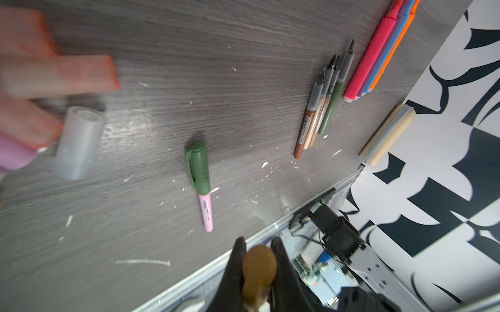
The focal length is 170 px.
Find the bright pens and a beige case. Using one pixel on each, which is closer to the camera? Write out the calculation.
Bright pens: at (375, 54), depth ≈ 22.7 cm
Beige case: at (387, 135), depth ≈ 48.1 cm
Depths: 22.7 < 48.1
Answer: bright pens
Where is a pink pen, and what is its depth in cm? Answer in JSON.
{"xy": [206, 213], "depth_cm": 20.0}
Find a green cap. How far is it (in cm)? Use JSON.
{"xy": [200, 167], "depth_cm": 15.2}
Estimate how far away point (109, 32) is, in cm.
8.4
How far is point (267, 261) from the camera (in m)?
0.068
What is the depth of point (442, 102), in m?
0.495
